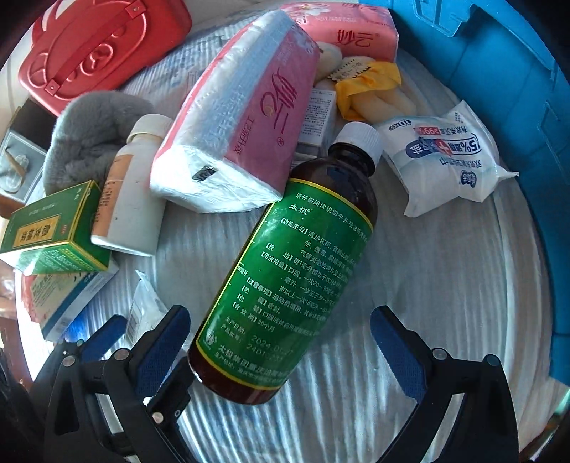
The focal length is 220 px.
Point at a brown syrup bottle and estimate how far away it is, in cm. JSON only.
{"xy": [295, 263], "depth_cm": 7.9}
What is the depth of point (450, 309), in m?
0.100
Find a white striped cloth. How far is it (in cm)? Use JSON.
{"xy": [445, 285], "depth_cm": 10.4}
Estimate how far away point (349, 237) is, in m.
0.085
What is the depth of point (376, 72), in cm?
11.8
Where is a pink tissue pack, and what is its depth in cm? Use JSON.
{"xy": [242, 118], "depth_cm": 7.3}
